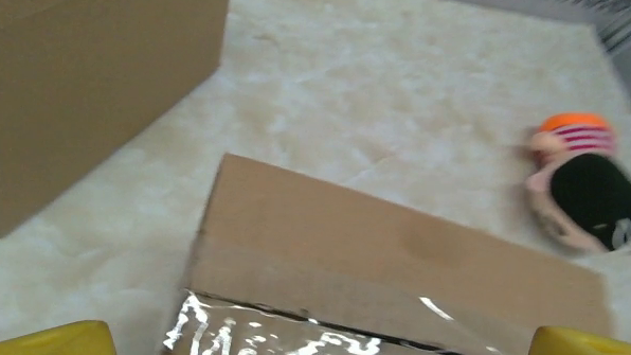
> Work out the vector from the gripper's fingertips to the plush toy, giving x, y, z in mm along the camera axes x right, y down, z forward.
(266, -25, 316)
